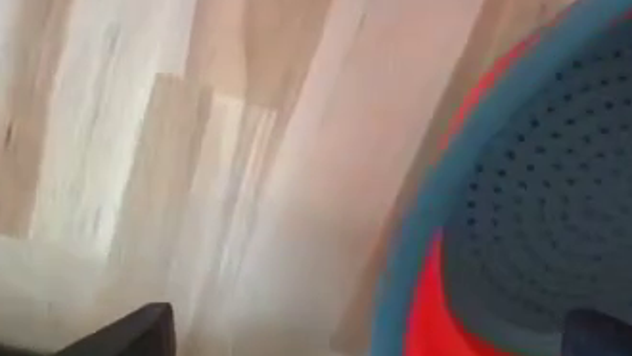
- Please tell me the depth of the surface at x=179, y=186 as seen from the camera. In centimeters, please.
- 20.8 cm
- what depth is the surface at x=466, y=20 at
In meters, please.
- 0.198 m
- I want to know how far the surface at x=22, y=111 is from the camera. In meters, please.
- 0.192 m
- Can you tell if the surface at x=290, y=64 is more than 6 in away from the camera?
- yes
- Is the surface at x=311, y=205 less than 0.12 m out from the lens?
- no
